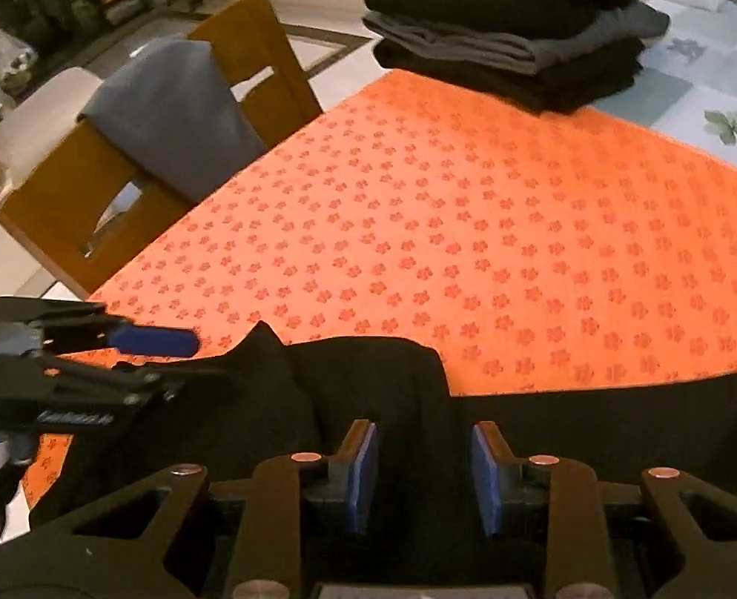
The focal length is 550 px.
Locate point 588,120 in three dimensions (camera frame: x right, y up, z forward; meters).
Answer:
(0.194, 0.162, 0.450)

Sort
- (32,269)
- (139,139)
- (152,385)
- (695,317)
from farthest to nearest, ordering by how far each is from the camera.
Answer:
(32,269), (139,139), (695,317), (152,385)

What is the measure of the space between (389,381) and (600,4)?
15.49 inches

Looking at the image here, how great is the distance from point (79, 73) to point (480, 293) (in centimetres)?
305.4

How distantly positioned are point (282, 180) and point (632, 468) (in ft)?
1.32

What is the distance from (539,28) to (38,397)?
1.478 ft

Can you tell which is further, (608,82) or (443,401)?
(608,82)

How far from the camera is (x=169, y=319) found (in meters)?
0.45

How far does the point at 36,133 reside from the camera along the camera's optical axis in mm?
2186

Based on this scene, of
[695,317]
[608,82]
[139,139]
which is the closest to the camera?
[695,317]

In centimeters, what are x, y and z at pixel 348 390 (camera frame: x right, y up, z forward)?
(-1.3, -5.6, 33.8)

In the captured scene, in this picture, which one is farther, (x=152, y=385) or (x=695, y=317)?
(x=695, y=317)

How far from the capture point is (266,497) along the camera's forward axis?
0.08m

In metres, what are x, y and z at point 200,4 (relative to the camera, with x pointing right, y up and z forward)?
(-1.490, 2.496, 4.094)

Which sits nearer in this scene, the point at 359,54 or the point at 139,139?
the point at 139,139

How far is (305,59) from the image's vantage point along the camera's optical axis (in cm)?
259.3

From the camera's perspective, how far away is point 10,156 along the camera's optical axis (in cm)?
207.8

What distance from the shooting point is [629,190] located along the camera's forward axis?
15.17 inches

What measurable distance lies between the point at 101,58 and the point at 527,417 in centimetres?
503.4

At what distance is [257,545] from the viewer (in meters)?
0.07

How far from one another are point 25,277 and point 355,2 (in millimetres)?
2086

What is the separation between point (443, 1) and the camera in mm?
483

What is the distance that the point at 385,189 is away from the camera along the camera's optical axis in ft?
1.53
